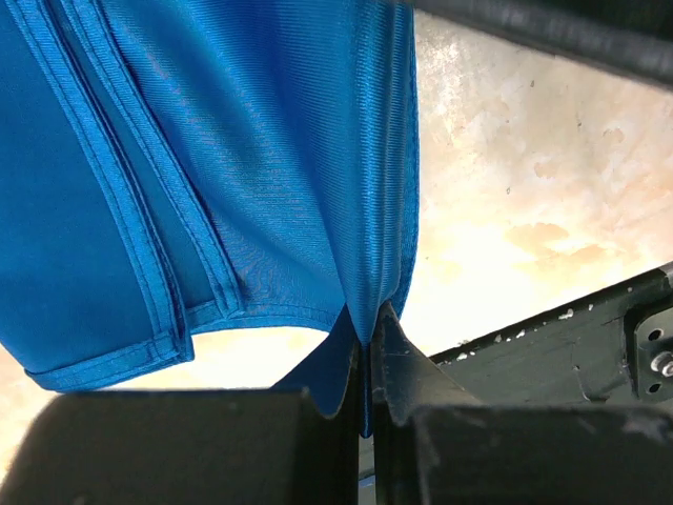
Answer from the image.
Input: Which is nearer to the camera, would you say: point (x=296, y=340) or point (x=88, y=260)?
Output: Point (x=88, y=260) is closer to the camera.
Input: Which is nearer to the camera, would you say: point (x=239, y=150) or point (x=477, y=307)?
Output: Point (x=239, y=150) is closer to the camera.
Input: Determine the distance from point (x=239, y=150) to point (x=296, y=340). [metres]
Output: Somewhere around 0.087 m.
